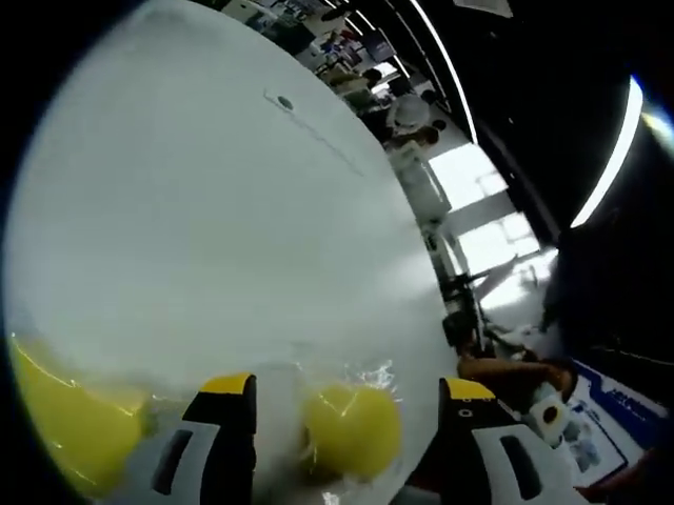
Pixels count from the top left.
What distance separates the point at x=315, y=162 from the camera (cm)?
29.8 cm
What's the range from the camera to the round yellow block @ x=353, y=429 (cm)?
11.8 cm
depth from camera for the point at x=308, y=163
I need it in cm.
27.7 cm
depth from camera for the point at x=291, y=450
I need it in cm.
11.2 cm
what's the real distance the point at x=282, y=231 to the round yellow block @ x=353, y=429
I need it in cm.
16.7 cm
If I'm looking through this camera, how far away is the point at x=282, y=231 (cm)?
19.1 cm
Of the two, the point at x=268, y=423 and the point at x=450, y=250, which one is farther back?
the point at x=450, y=250
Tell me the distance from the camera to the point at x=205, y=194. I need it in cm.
13.2 cm
